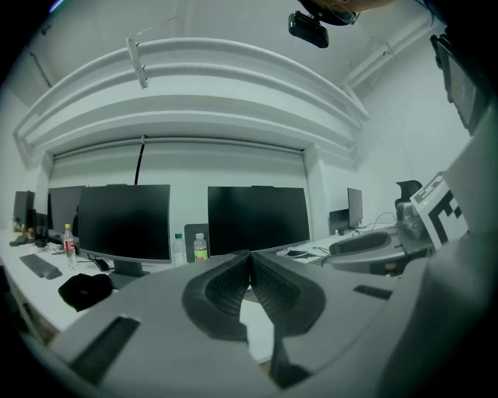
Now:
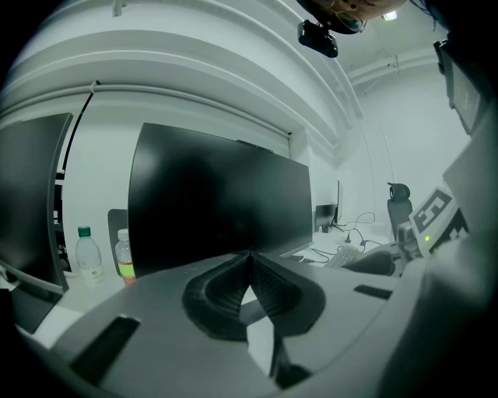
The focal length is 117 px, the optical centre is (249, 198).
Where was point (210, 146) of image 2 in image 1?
[239, 193]
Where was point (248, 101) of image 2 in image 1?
[261, 135]
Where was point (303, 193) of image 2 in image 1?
[298, 207]
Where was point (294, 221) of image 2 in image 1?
[291, 226]
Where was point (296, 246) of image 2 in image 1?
[294, 241]
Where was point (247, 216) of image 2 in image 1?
[260, 224]
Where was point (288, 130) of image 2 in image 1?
[300, 148]
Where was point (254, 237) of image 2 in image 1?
[264, 234]
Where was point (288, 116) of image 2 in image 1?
[296, 138]
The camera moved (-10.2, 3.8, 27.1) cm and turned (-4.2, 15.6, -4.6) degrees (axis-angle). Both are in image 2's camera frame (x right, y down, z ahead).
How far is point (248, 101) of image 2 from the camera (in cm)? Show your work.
Match in image 1: (261, 135)
Lens distortion: too large to triangulate
Depth by eye ~ 71.2 cm
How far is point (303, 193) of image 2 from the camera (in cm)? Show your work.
Match in image 1: (298, 207)
Lens distortion: small
With the camera's turn undone = (298, 207) rotated by (4.2, -15.6, 4.6) degrees = (263, 200)
Disparity in x = 263 - 303 = -40 px
Pixels from centre = 263 - 249 = 14 px
Depth = (focal length * move right - pixels from centre * move ahead) / disparity = (117 * (-10.2) - 14 * 27.1) / (-40) = (-1193.4 - 379.4) / (-40) = -1572.8 / (-40) = 39.3 cm
